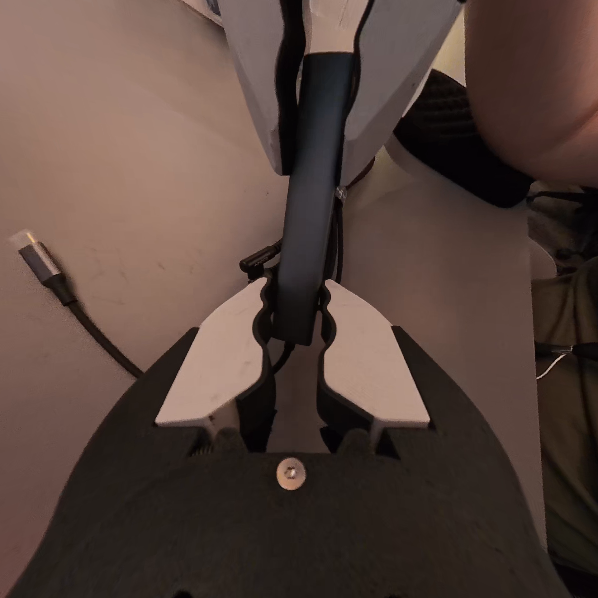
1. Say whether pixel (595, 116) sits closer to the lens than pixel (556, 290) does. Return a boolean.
True
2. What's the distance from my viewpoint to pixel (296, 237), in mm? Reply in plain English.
The distance between the lens and pixel (296, 237) is 113 millimeters.
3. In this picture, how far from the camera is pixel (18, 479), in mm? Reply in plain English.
The estimated depth of pixel (18, 479) from the camera is 118 millimeters.
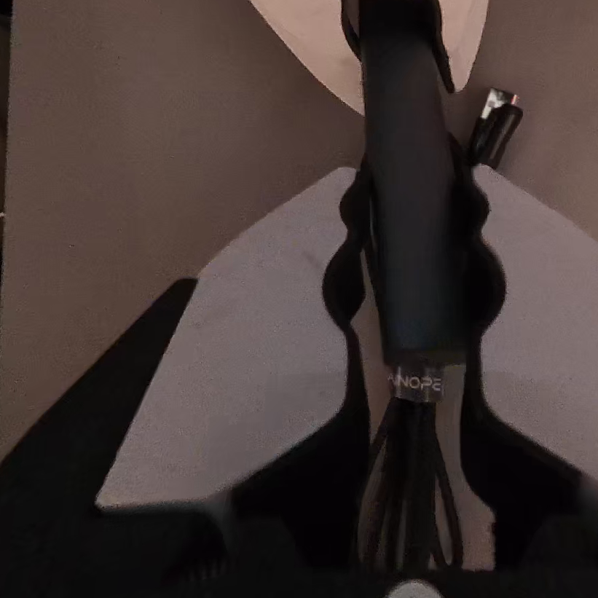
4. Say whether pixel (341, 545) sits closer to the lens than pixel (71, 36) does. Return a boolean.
True
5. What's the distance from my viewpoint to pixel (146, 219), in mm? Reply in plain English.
The distance between the lens and pixel (146, 219) is 303 millimeters.
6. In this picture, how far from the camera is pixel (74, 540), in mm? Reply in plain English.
The estimated depth of pixel (74, 540) from the camera is 71 millimeters.
